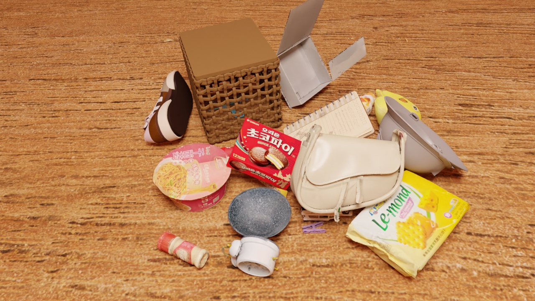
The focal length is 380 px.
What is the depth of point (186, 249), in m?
0.779
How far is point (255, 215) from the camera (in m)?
0.810
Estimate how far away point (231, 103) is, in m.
1.162
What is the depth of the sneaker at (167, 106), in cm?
112.2
